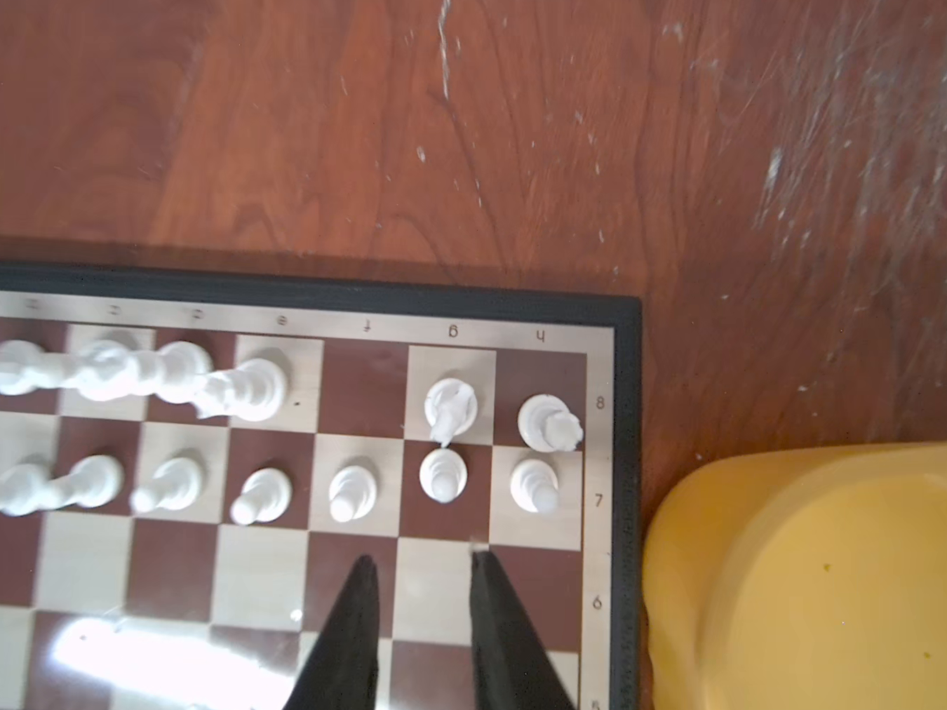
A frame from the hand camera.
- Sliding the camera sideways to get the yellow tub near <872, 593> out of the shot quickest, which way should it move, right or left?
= left
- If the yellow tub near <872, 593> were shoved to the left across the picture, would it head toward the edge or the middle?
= the middle
